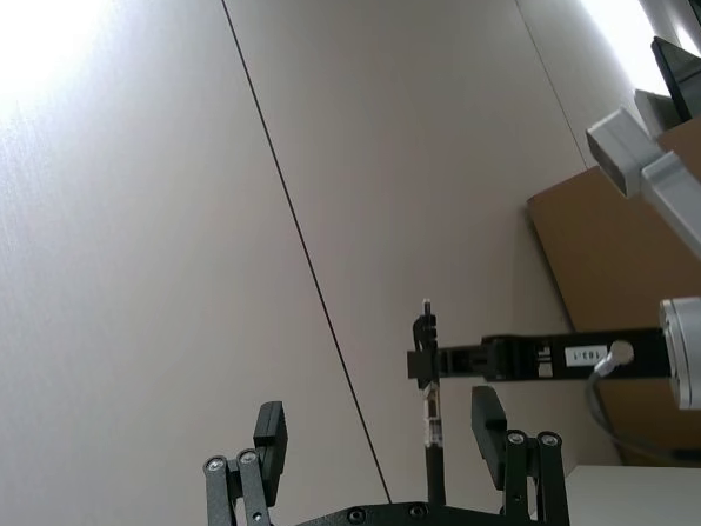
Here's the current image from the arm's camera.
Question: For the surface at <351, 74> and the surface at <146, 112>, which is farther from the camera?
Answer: the surface at <351, 74>

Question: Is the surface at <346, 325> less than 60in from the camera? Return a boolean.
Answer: true

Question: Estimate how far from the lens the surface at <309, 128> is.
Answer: 26.9in

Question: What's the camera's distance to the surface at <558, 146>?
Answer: 46.3in

